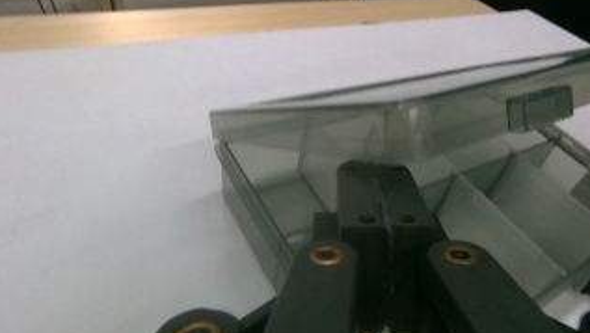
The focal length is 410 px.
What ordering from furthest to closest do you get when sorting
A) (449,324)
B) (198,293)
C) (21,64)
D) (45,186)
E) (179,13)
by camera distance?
(179,13) → (21,64) → (45,186) → (198,293) → (449,324)

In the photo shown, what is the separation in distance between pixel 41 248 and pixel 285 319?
0.544 feet

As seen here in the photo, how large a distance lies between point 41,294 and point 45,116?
117 mm

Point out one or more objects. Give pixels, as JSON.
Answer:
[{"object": "clear hinged lid", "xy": [456, 110]}]

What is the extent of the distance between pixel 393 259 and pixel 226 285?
120mm

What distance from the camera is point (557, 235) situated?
0.661 feet

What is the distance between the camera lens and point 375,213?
0.08 meters

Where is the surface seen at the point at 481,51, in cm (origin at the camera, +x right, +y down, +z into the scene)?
(19.6, -12.1, 40.7)

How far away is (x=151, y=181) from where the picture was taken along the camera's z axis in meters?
0.22

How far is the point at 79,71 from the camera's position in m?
0.28

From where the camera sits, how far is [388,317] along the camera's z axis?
0.08 meters

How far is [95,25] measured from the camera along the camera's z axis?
0.37m

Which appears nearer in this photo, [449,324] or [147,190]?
[449,324]

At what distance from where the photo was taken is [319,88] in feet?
1.00

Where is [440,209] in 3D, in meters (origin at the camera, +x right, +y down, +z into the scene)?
(0.076, 0.023, 0.206)

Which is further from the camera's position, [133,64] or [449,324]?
[133,64]

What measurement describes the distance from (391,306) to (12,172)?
0.21 meters

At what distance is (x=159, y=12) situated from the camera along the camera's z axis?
406 millimetres
